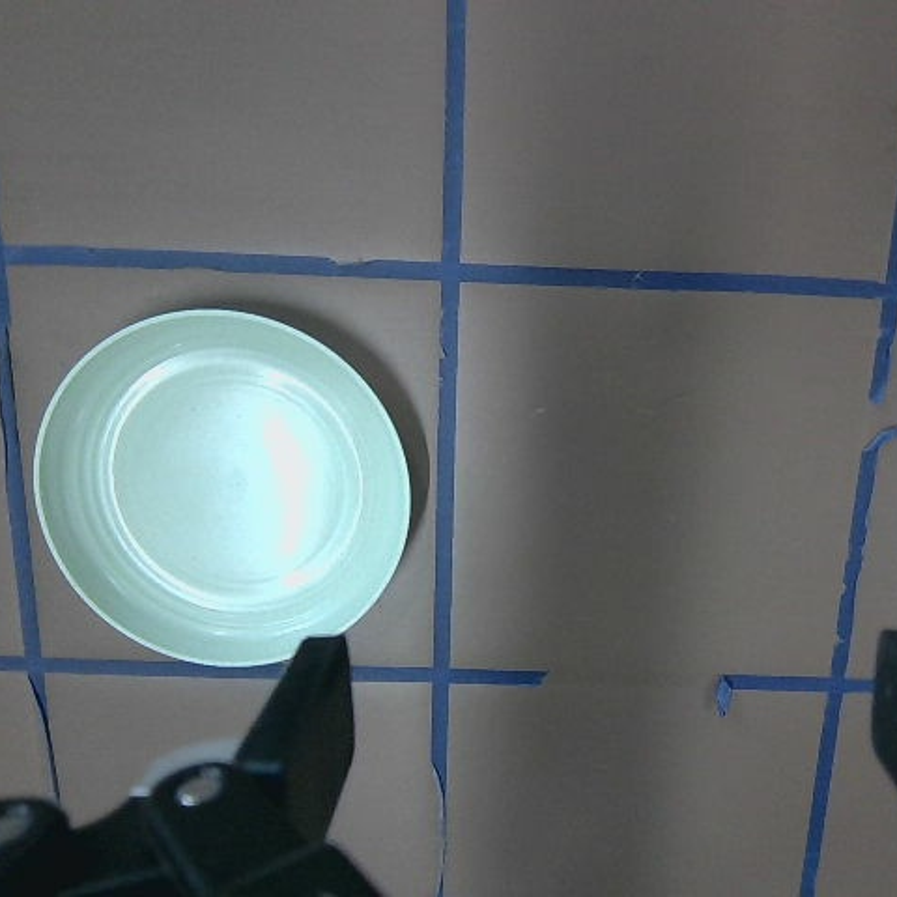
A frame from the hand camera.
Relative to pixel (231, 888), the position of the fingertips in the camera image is higher.
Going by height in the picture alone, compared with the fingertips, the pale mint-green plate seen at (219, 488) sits higher.
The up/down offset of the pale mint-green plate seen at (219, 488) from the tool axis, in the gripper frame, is 0.051 meters down.
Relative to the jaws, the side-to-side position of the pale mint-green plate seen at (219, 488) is 0.199 meters left.
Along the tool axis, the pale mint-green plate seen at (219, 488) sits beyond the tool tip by 0.314 meters.
